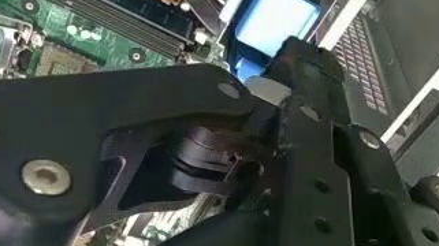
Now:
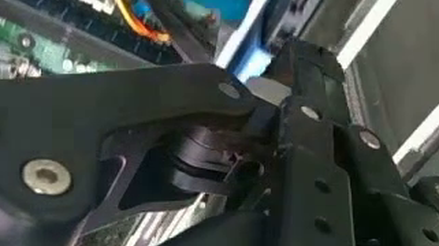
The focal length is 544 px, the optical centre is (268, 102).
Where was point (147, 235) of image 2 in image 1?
hidden
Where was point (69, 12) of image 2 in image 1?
out of view
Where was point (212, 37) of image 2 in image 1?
out of view
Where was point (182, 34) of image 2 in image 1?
out of view
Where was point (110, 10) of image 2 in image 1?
out of view
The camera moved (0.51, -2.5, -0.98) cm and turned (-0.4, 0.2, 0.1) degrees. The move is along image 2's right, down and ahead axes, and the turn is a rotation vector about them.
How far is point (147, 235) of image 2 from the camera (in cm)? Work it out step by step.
Match in image 1: hidden, so can't triangulate
Depth by eye ≈ 35.9 cm
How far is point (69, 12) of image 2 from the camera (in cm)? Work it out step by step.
Match in image 1: out of view, so can't triangulate
Depth by eye ≈ 32.9 cm
